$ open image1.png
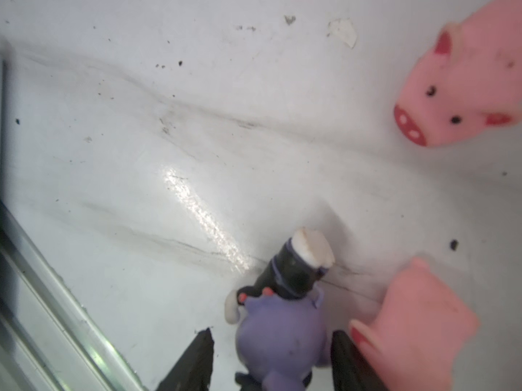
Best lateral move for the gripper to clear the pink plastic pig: left.
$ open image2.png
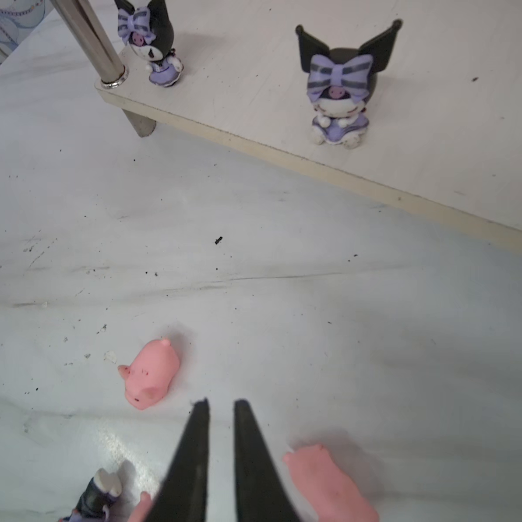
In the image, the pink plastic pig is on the left.
